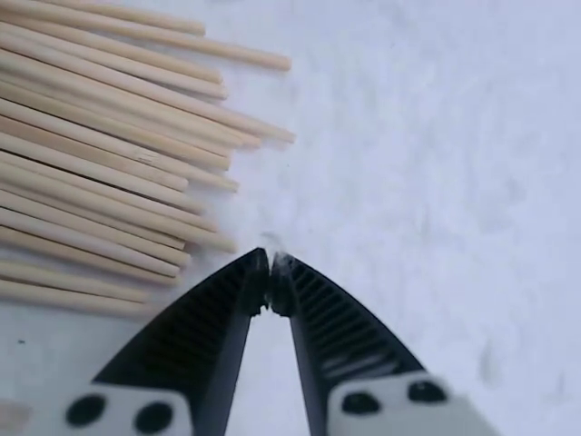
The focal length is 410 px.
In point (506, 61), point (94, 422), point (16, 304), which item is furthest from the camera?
point (506, 61)

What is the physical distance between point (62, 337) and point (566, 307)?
0.710 ft

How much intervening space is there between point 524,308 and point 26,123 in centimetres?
22.3

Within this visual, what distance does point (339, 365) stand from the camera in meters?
0.088

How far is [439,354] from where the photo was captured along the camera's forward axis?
177 millimetres

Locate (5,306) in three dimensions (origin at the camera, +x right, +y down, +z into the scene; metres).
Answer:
(-0.106, 0.032, 0.148)

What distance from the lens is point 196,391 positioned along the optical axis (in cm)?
8.2

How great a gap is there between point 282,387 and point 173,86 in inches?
5.11

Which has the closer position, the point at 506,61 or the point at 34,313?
the point at 34,313

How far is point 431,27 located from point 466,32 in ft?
0.061

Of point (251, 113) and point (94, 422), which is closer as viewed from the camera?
point (94, 422)

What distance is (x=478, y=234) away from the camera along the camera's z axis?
0.190 metres

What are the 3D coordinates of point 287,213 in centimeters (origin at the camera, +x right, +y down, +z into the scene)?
(-0.5, -0.2, 17.4)

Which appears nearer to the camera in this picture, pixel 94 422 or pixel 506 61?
pixel 94 422

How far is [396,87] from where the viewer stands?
0.633 ft

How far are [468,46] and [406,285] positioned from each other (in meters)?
0.123

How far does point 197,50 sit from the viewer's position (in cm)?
17.4

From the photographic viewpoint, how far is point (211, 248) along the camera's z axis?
16.5 cm

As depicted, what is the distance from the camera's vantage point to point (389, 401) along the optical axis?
0.255 ft

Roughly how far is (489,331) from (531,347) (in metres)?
0.022

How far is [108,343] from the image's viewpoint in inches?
6.01

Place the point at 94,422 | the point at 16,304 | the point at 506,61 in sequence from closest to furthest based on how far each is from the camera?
the point at 94,422 < the point at 16,304 < the point at 506,61

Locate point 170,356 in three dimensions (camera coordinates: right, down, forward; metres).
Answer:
(-0.029, 0.031, 0.091)
